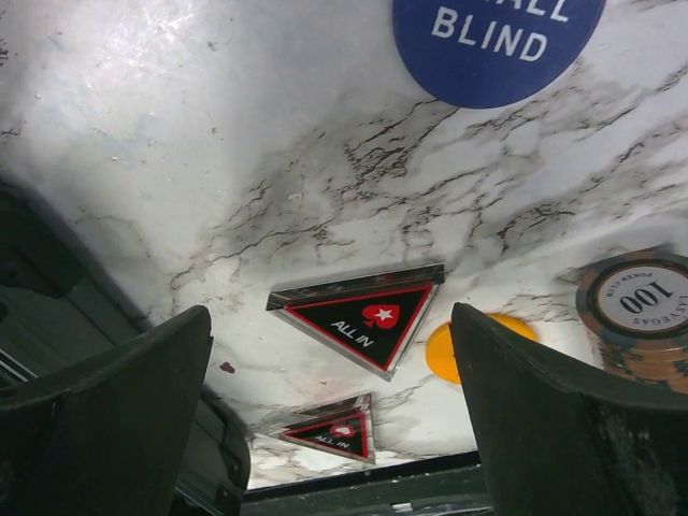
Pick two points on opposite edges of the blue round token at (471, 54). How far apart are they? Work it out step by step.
True span: about 4.4 cm
Endpoints: (401, 54), (578, 54)
Span in the image = 578 - 401 = 177 px
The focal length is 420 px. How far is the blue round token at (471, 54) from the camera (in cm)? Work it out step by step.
Distance = focal length * true span / span in the image = 420 * 4.4 / 177 = 10.4 cm
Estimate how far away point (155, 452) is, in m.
0.104
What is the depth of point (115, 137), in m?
0.130
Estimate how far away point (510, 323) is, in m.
0.172
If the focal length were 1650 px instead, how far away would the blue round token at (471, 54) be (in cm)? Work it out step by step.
Distance = focal length * true span / span in the image = 1650 * 4.4 / 177 = 41.0 cm
